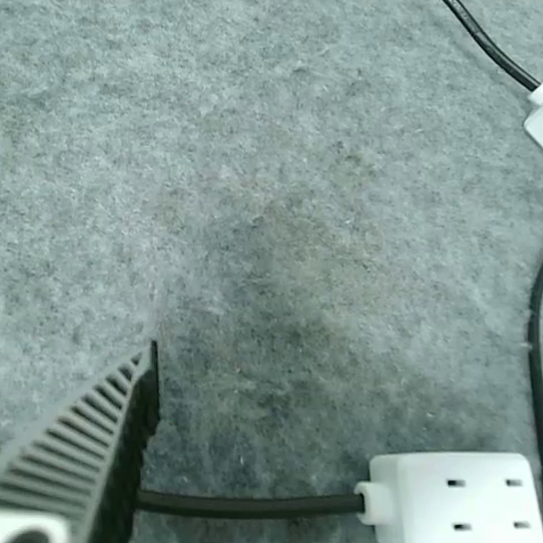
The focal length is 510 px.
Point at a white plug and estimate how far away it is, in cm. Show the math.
Location: (424, 497)
Edge pixels: (364, 497), (536, 497)
Size in the image = 536 − 364 = 172 px
Physical size ≈ 5.3 cm
Distance = focal length × physical size / size in the image = 510 × 5.3 / 172 = 15.7 cm
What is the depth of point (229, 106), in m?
0.209
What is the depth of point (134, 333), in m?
0.166
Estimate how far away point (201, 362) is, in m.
0.168
